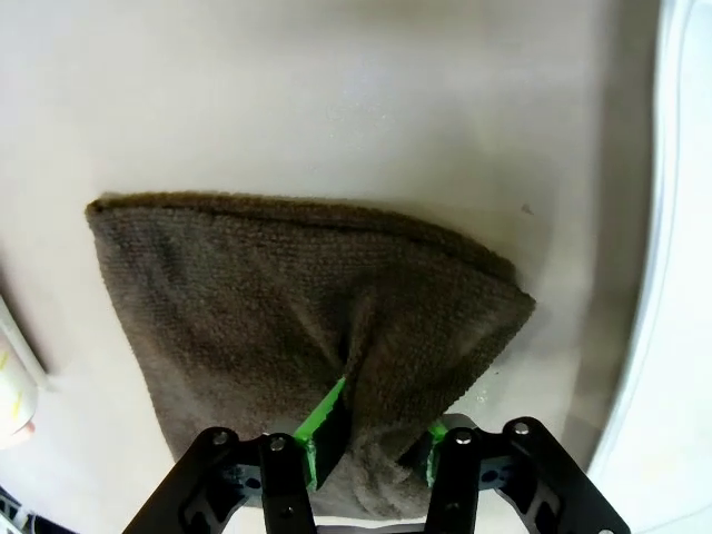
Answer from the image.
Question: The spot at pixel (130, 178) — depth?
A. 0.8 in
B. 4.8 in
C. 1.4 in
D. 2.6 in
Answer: B

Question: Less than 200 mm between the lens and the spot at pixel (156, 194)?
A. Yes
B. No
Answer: A

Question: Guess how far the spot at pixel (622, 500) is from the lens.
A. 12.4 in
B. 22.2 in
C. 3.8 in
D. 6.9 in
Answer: D

